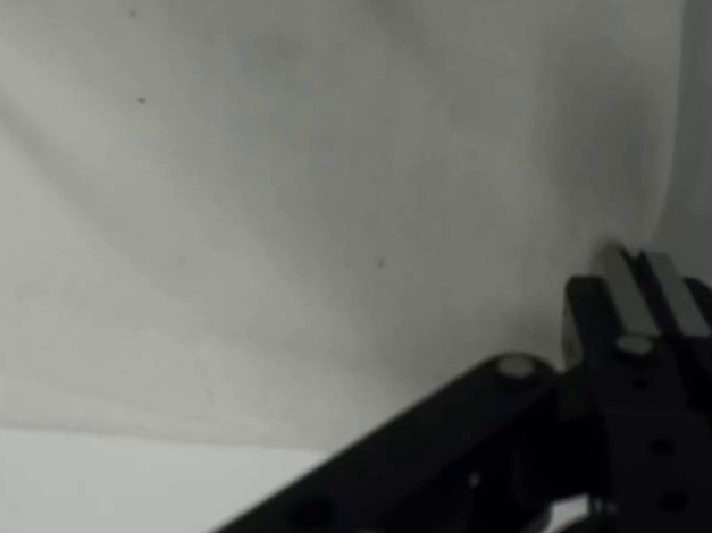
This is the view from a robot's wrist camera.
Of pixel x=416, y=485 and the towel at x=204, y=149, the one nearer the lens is pixel x=416, y=485.
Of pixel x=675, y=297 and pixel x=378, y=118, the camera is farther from pixel x=378, y=118.
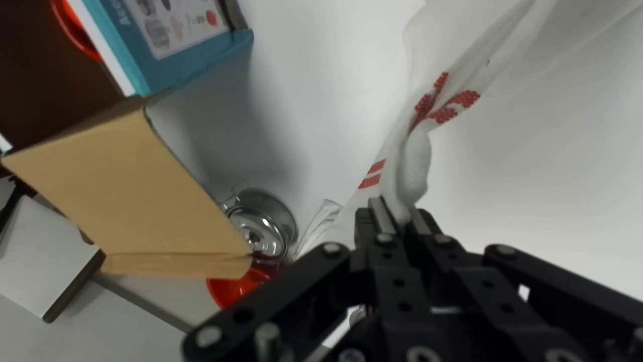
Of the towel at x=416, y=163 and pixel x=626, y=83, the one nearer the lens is the towel at x=416, y=163.
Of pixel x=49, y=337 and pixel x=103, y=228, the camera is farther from pixel x=49, y=337.
